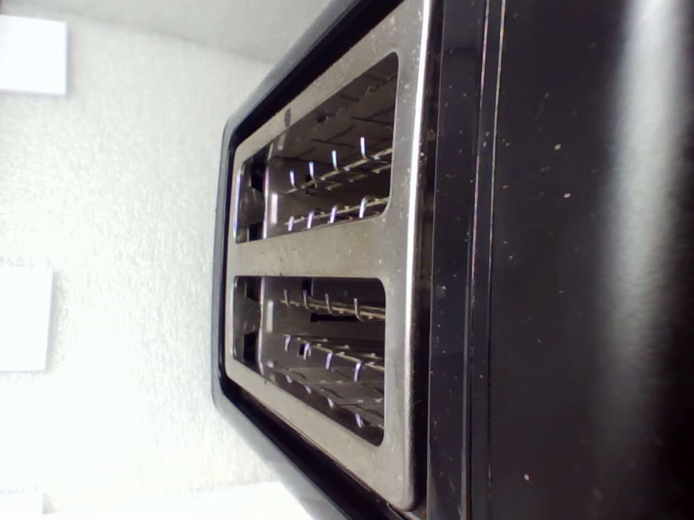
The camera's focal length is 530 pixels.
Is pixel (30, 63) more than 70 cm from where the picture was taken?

no

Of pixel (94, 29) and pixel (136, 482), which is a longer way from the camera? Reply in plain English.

In terms of distance to the camera, between pixel (94, 29) and pixel (136, 482) the larger belongs to pixel (94, 29).

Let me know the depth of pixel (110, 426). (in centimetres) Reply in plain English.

In camera coordinates, pixel (110, 426) has a depth of 31.8 cm.

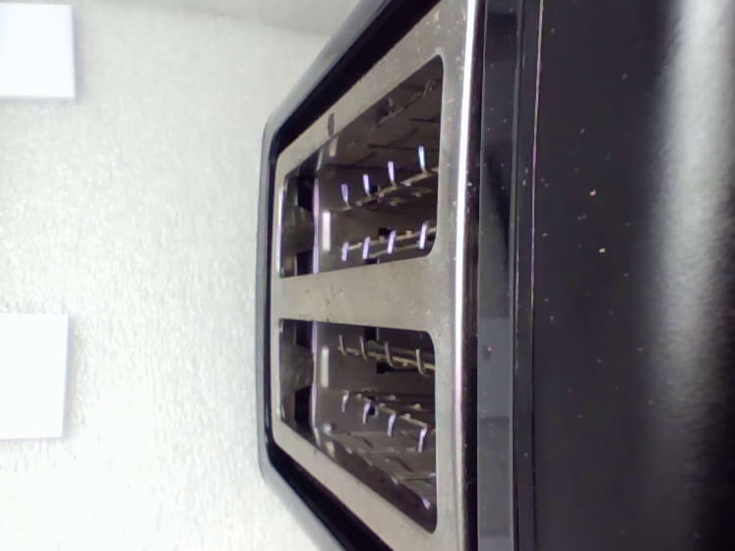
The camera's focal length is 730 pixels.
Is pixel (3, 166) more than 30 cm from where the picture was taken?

yes

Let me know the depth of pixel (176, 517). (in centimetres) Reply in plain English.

In camera coordinates, pixel (176, 517) has a depth of 34.9 cm.

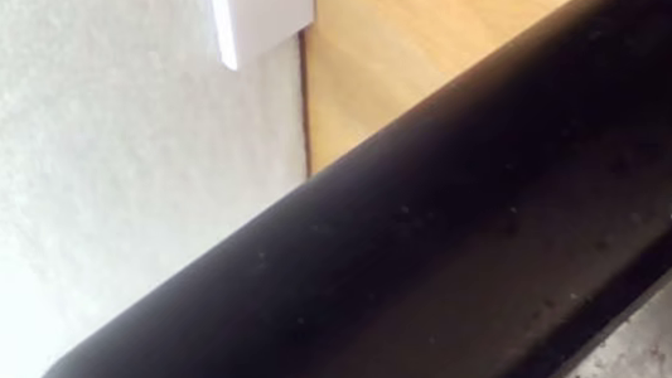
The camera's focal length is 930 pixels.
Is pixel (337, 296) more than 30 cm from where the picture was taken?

no

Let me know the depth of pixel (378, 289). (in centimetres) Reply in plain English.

In camera coordinates, pixel (378, 289) has a depth of 19.2 cm.

